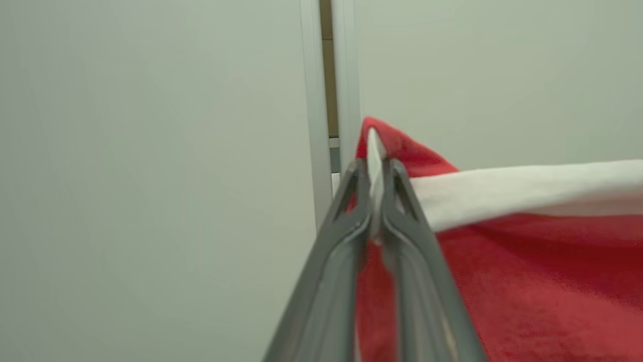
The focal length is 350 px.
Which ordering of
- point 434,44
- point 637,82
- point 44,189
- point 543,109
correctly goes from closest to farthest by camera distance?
point 44,189 < point 434,44 < point 543,109 < point 637,82

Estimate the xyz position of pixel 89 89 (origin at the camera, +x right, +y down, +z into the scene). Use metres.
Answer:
(-0.321, -0.128, 0.502)

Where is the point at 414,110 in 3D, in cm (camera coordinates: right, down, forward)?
(16.9, -12.8, 60.1)

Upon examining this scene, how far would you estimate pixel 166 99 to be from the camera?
0.52m

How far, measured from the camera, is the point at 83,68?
0.50m

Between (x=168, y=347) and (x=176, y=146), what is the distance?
0.949ft

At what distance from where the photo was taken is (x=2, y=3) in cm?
47.7

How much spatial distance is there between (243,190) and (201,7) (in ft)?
0.95

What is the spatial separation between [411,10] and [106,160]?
55.0cm

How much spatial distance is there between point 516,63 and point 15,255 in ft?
2.89

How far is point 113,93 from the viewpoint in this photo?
1.669 feet

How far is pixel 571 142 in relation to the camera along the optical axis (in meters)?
0.69

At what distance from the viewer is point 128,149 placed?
1.684ft

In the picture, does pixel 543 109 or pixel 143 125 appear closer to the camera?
pixel 143 125

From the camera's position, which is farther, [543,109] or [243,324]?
[543,109]

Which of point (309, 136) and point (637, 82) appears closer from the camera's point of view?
point (309, 136)

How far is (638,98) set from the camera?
2.387 feet

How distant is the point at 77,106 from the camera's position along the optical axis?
499 millimetres

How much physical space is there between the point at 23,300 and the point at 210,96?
1.196 ft

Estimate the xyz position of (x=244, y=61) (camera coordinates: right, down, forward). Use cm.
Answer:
(-12.0, -18.9, 54.4)

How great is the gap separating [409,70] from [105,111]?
481 mm

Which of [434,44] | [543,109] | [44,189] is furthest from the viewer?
[543,109]

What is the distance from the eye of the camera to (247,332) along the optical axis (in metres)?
0.56
